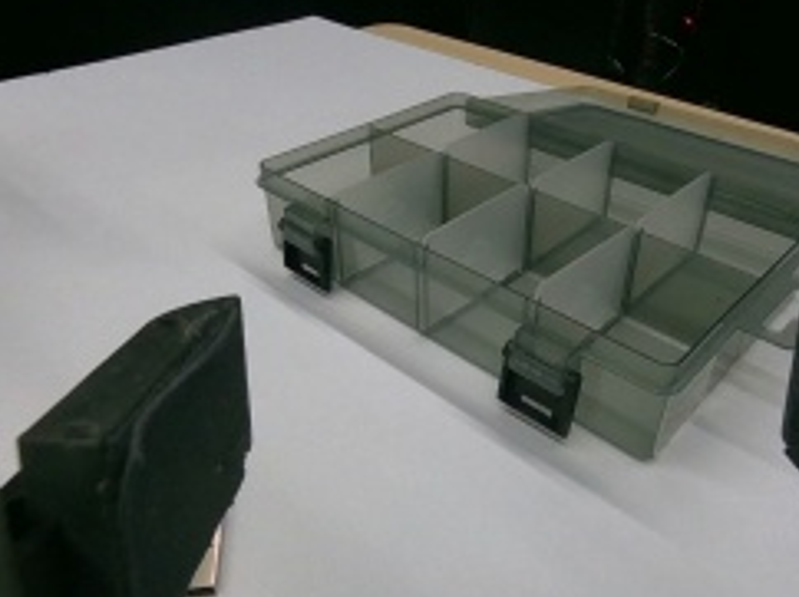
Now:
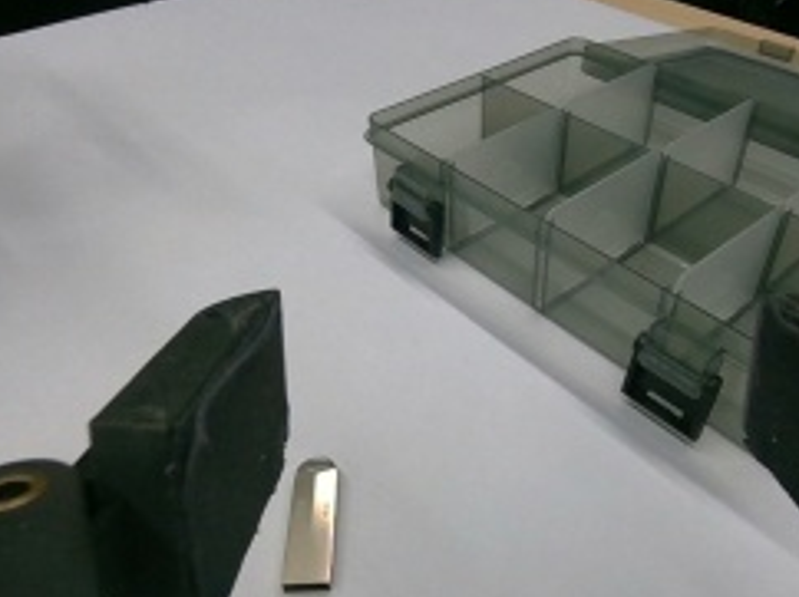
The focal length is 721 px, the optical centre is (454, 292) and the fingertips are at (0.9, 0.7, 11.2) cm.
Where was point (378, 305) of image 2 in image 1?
[270, 336]
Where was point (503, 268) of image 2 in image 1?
[392, 299]
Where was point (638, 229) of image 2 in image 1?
[515, 256]
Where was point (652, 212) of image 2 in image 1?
[526, 241]
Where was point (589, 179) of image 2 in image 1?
[461, 211]
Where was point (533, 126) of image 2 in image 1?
[414, 168]
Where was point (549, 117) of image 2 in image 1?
[429, 159]
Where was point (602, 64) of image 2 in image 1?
[483, 116]
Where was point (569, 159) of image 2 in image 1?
[451, 198]
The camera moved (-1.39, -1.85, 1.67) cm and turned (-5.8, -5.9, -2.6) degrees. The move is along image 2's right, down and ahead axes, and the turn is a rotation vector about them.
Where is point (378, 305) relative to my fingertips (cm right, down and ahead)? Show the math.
Match in image 1: (270, 336)
Lens distortion: small
Without the rotation = (270, 336) rotated by (5.8, 5.9, 2.6) degrees = (347, 256)
Shift in y = 256 - 305 = -49 px
Pixels from centre = 256 - 292 = -36 px
Depth = (focal length * move down - pixels from centre * move ahead) / shift = (721 * (-1.85) - (-36) * 1.67) / (-49) = (-1333.85 - (-60.12)) / (-49) = -1273.73 / (-49) = 26.0 cm
Right of the camera = (x - centre x) * depth / focal length = (378 - 454) * 26.0 / 721 = -2.7 cm
Down from the camera = (y - centre y) * depth / focal length = (305 - 292) * 26.0 / 721 = 0.5 cm
Offset = (right, down, depth) - fingertips = (-2.7, 0.5, 26.0) - (0.9, 0.7, 11.2) = (-3.6, -0.2, 14.8) cm
Between the fingers? no
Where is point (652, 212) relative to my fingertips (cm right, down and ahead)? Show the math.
Match in image 1: (526, 241)
Lens distortion: small
Without the rotation = (526, 241) rotated by (5.8, 5.9, 2.6) degrees = (607, 171)
Shift in x = 607 - 652 = -45 px
Pixels from centre = 607 - 454 = 153 px
Depth = (focal length * move right - pixels from centre * move ahead) / shift = (721 * (-1.39) - 153 * 1.67) / (-45) = (-1002.19 - 255.51) / (-45) = -1257.7 / (-45) = 27.9 cm
Right of the camera = (x - centre x) * depth / focal length = (652 - 454) * 27.9 / 721 = 7.7 cm
Down from the camera = (y - centre y) * depth / focal length = (212 - 292) * 27.9 / 721 = -3.1 cm
Offset = (right, down, depth) - fingertips = (7.7, -3.1, 27.9) - (0.9, 0.7, 11.2) = (6.8, -3.8, 16.7) cm
Between the fingers? no
